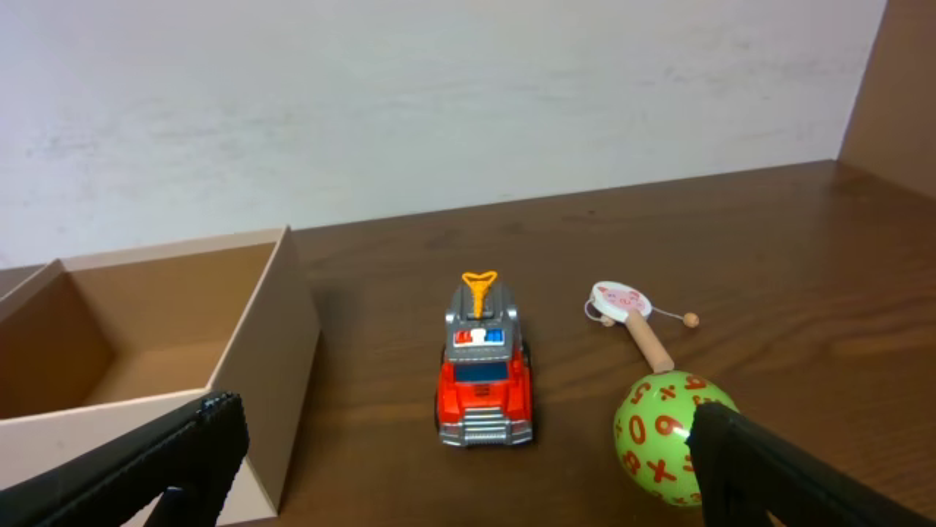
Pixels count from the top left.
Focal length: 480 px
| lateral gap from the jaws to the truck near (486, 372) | 1.2 cm right |
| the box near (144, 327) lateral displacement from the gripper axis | 28.0 cm left |
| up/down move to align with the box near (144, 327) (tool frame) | 15.0 cm down |
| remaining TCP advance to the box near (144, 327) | 27.4 cm |
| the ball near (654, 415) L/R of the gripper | right |
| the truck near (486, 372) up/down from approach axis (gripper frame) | 10.3 cm down |
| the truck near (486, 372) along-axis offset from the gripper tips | 15.4 cm |
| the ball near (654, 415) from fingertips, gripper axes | 9.4 cm right, 9.6 cm down, 11.2 cm forward |
